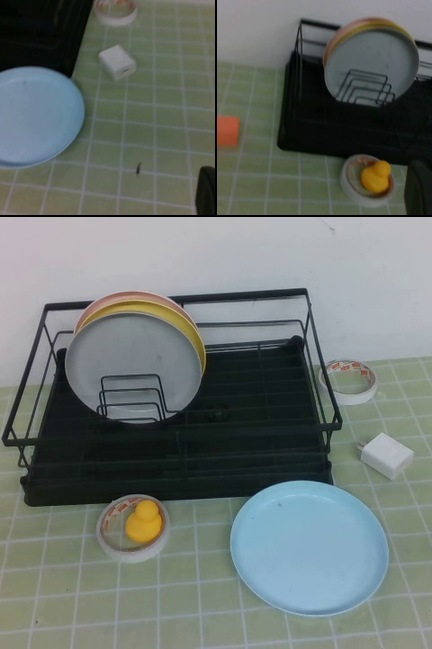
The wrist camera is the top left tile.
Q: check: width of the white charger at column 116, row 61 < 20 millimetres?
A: no
